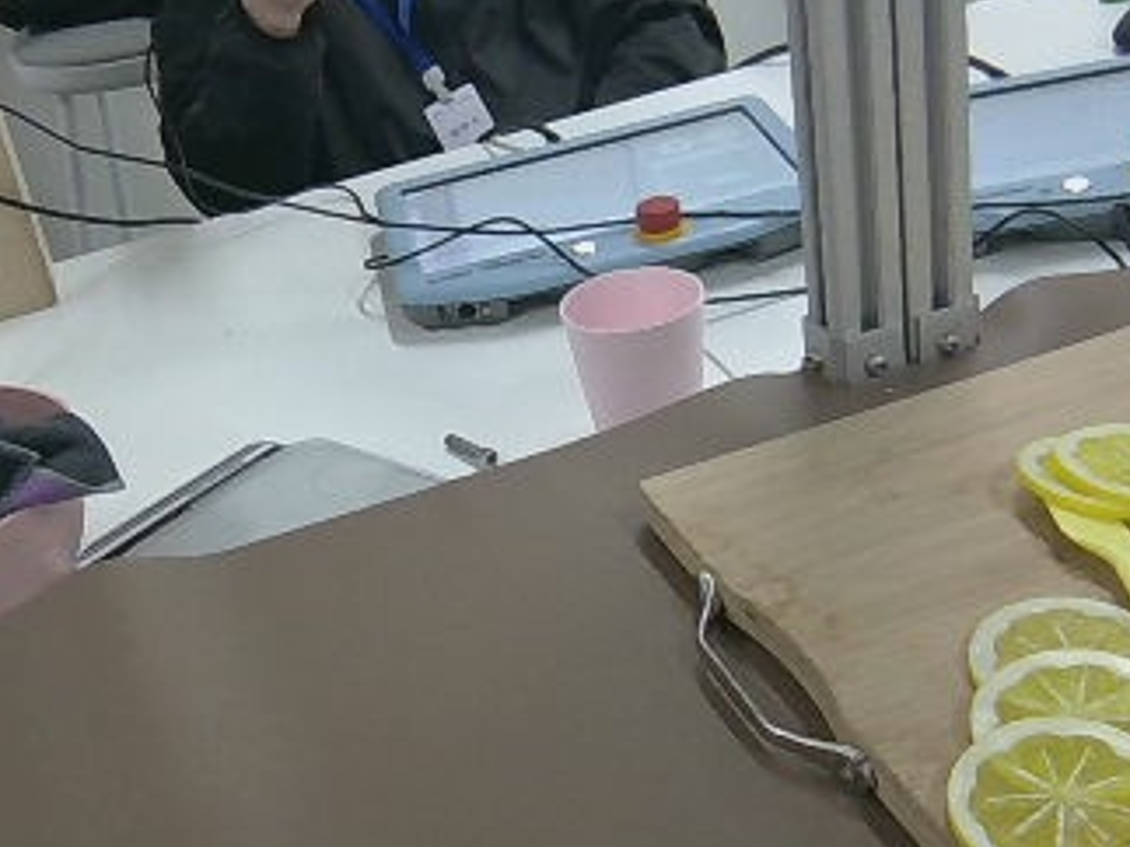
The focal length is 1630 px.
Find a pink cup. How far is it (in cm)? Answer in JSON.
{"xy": [634, 320], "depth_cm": 88.2}
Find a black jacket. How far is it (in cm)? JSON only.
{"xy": [565, 5], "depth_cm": 160.5}
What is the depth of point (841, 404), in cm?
66.6
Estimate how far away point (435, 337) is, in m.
1.057
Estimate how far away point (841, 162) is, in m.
0.643
